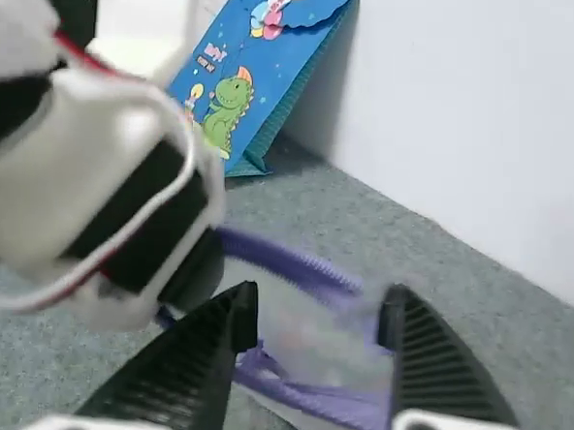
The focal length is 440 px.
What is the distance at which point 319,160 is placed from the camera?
23.24 inches

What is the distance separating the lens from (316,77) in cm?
58.5

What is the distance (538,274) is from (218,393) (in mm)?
433

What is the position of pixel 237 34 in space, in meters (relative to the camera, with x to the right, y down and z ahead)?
(-0.064, -0.232, 0.560)

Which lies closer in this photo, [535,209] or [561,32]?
[561,32]

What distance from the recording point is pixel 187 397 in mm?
83

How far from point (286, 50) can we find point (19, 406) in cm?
42.6

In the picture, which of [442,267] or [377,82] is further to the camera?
[377,82]

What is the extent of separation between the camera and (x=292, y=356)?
1.113ft

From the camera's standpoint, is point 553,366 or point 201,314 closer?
point 201,314

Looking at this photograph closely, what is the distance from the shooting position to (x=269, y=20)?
0.534 metres

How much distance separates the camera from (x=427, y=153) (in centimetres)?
49.3

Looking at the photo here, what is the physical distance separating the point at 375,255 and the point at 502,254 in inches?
5.42

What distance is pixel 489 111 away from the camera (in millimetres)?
424

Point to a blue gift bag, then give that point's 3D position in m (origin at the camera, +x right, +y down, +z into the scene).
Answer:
(258,73), at (-0.035, -0.172, 0.527)

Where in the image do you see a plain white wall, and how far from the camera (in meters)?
[480,103], 0.428 meters

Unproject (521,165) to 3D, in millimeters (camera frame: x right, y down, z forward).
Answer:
(225, -48, 418)

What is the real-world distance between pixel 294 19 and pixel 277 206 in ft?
0.727

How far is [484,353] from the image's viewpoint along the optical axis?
0.356 metres
